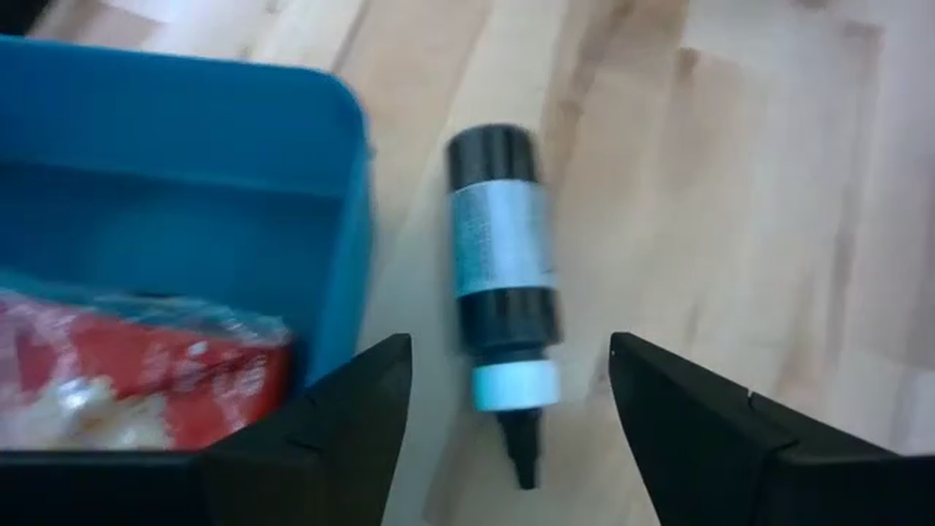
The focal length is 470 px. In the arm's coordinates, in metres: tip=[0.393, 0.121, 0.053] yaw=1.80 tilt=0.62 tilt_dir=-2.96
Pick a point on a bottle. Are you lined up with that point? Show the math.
Bottle: pixel (504, 287)
Going straight down, the gripper lands at: (501, 361)
Error right in the image ≈ 0.001 m
Error up in the image ≈ 0.022 m
Image right, in the arm's axes = (cos(yaw), sin(yaw)) = (cos(1.80), sin(1.80)) = (-0.227, 0.974)
Image up, in the arm's axes = (-sin(yaw), cos(yaw)) = (-0.974, -0.227)
Move = error right × image right + error up × image up = 0.001 × (-0.227, 0.974) + 0.022 × (-0.974, -0.227) = (-0.022, -0.004) m
Target = tip + move = (0.393, 0.121) + (-0.022, -0.004) = (0.371, 0.117) m
Distance to move = √((-0.022)² + (-0.004)²) = 0.022 m
Lined up (within 0.02 m)? 0.022 ≥ 0.02, so no
